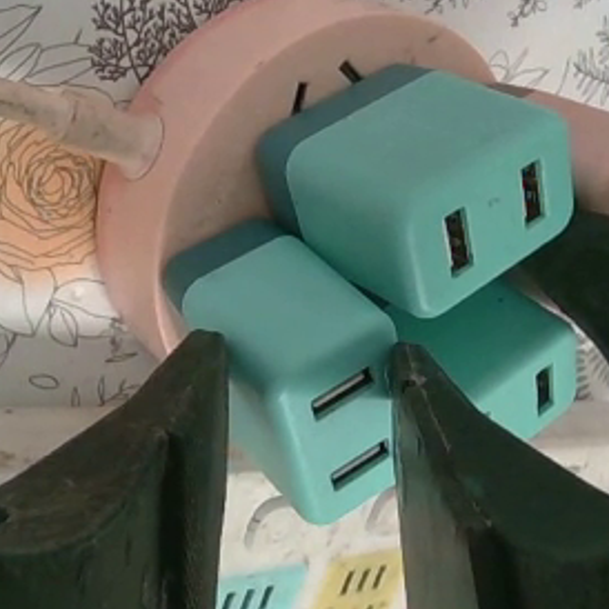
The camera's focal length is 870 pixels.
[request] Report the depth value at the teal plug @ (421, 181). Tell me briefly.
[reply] Maybe 0.142 metres.
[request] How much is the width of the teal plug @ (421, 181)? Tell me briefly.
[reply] Around 0.047 metres across.
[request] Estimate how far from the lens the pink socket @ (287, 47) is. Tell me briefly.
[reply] Estimated at 0.166 metres.
